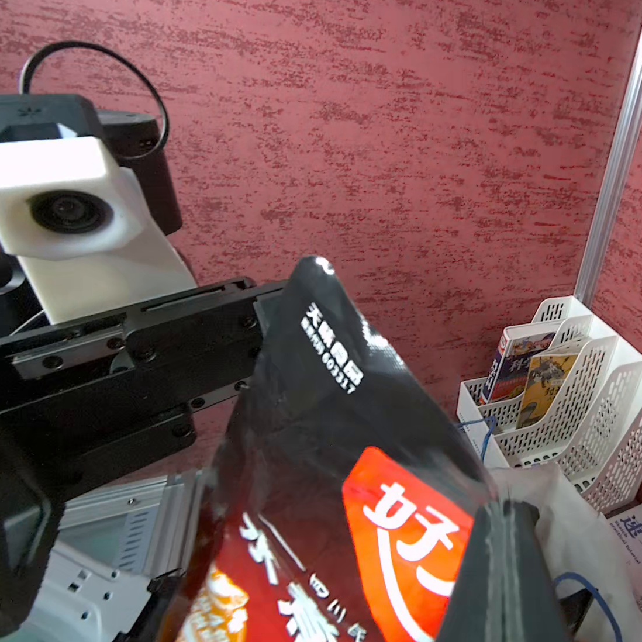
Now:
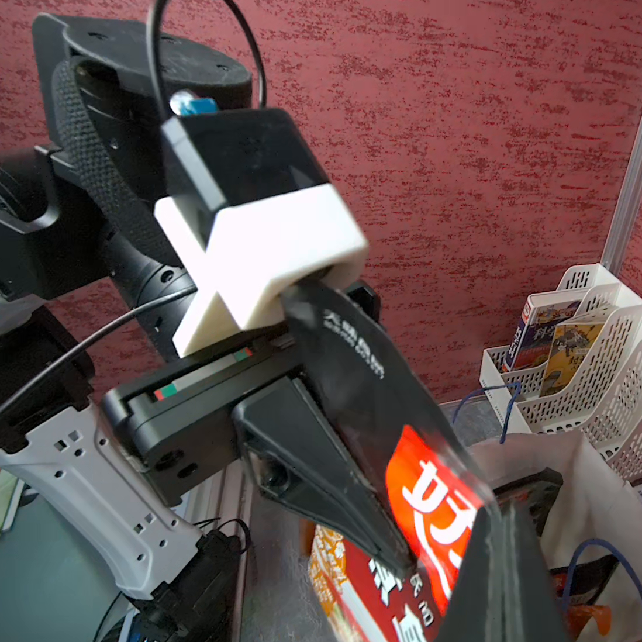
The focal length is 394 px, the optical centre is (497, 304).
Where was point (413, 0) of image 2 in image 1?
[392, 53]
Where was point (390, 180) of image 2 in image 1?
[368, 219]
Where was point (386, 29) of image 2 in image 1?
[366, 78]
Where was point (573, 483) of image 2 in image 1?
[549, 517]
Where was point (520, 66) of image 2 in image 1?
[493, 113]
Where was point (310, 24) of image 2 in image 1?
[292, 73]
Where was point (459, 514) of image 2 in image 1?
moved
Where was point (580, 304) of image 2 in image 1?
[555, 336]
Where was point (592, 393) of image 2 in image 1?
[568, 423]
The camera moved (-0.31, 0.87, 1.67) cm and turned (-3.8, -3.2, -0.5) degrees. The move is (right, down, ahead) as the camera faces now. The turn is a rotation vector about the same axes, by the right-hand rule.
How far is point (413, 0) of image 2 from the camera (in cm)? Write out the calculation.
Same point in image 1: (392, 53)
Lens distortion: small, but non-square pixels can throw off triangulation
Depth ≈ 51.7 cm
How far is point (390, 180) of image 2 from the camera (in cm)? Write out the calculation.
Same point in image 1: (368, 219)
Lens distortion: small, but non-square pixels can throw off triangulation
Depth ≈ 62.2 cm
